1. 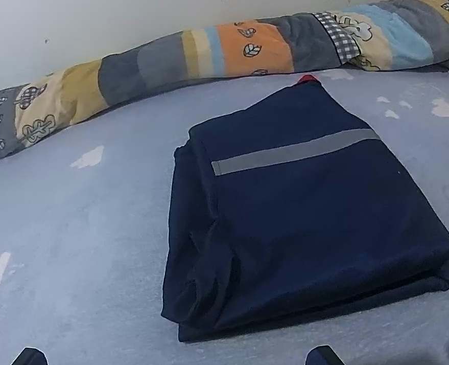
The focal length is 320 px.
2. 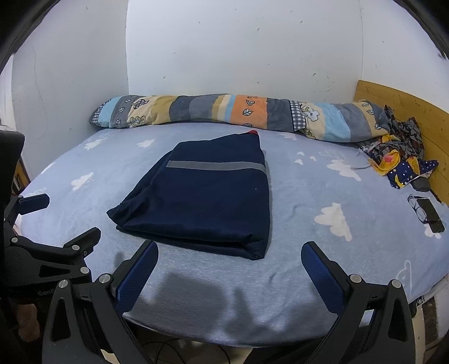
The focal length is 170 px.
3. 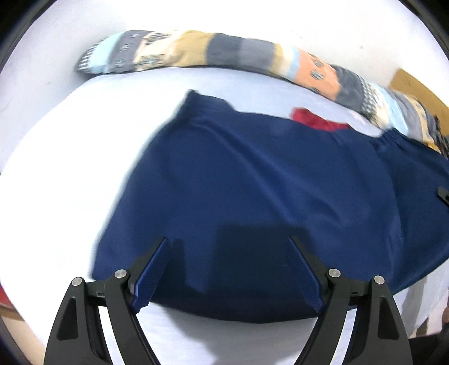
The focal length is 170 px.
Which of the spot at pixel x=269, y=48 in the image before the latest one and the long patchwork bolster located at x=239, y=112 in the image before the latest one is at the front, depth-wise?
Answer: the long patchwork bolster located at x=239, y=112 in the image before the latest one
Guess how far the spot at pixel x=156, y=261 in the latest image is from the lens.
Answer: ~87 mm
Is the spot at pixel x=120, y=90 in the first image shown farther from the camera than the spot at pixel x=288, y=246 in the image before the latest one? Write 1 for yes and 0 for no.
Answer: 1
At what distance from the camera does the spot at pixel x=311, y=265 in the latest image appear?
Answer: ~75 mm
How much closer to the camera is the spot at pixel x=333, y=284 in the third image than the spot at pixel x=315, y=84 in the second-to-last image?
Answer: 907 mm
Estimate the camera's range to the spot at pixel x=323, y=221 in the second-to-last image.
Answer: ~297 mm
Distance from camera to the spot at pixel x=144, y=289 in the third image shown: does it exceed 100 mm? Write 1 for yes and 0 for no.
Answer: 0
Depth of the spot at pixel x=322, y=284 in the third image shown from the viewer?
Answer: ~62 mm
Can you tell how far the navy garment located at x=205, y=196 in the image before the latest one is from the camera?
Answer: ~291 mm
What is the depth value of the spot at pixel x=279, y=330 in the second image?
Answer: ~156 mm
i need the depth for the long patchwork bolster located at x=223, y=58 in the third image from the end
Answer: ~819 mm
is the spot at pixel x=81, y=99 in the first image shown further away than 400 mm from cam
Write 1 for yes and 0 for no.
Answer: 1
